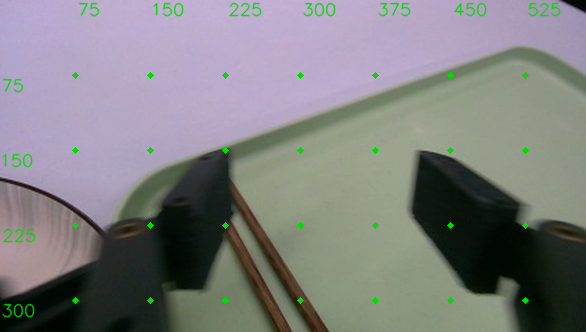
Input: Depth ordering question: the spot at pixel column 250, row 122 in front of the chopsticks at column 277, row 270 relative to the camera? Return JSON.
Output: {"result": false}
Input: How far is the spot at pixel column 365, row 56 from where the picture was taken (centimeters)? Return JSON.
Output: {"result_cm": 25.4}
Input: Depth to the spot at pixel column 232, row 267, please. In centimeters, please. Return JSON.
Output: {"result_cm": 13.3}
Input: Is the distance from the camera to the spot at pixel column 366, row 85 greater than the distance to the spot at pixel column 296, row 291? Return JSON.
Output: {"result": true}
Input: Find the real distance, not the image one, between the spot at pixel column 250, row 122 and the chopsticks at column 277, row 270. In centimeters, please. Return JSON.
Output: {"result_cm": 9.3}
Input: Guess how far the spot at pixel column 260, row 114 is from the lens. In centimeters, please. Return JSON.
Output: {"result_cm": 19.3}
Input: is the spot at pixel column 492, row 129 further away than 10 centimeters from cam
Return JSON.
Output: {"result": true}
